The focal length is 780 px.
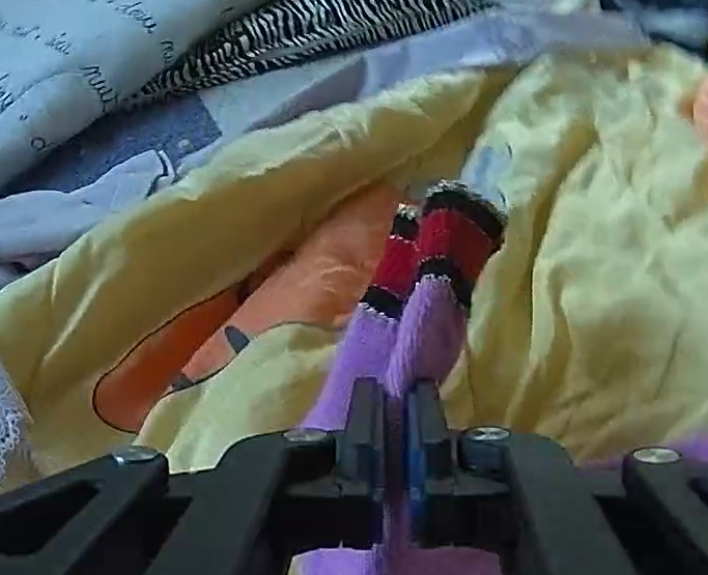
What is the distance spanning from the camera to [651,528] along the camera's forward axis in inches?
3.25

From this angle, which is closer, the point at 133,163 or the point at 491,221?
the point at 491,221

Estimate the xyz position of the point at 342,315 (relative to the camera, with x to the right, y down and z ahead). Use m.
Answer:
(-0.004, 0.010, 0.289)

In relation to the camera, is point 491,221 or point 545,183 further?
point 545,183

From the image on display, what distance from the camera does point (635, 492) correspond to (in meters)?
0.09

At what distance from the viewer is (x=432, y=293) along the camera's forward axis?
0.553ft

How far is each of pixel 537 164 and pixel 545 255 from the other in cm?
6.8

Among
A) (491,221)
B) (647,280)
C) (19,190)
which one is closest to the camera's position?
(491,221)

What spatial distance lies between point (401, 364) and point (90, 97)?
44.3 cm

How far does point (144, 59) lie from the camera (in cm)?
55.6

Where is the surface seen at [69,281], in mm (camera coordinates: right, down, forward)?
(-105, -1, 275)

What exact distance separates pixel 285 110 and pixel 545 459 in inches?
15.29

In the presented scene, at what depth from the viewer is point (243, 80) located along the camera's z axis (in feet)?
1.93

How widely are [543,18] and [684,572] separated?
1.461 feet

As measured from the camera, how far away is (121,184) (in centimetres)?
40.2

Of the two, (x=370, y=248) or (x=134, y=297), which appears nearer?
(x=134, y=297)

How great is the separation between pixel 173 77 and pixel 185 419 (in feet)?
1.28

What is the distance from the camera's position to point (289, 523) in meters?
0.10

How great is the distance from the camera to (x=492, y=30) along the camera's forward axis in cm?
46.2

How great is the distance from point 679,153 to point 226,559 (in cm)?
30.5

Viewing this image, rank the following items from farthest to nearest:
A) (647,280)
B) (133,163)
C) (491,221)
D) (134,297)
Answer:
(133,163) > (134,297) > (647,280) > (491,221)

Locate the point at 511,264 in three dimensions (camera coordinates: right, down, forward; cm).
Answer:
(5.9, -0.8, 29.1)

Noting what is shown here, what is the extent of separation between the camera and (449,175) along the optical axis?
0.37 m
